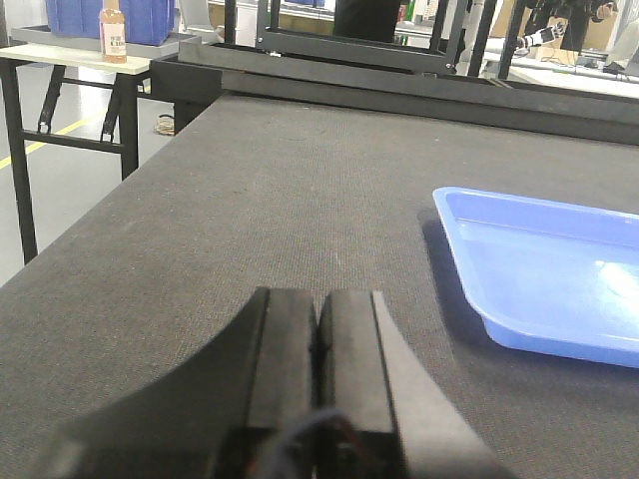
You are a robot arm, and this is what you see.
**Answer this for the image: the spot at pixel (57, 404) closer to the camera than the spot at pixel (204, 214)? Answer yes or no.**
yes

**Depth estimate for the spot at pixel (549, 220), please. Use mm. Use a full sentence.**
In this image, the depth of the spot at pixel (549, 220) is roughly 515 millimetres.

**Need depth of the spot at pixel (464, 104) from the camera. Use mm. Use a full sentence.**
The distance from the camera to the spot at pixel (464, 104) is 989 millimetres.

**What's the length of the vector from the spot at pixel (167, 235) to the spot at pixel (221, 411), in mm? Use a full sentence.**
Measured point to point, the spot at pixel (167, 235) and the spot at pixel (221, 411) are 382 millimetres apart.

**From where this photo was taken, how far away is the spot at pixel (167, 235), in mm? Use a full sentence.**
The spot at pixel (167, 235) appears at a camera distance of 433 millimetres.

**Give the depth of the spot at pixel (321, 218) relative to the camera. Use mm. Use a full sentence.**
From the look of it, the spot at pixel (321, 218) is 514 millimetres from the camera.

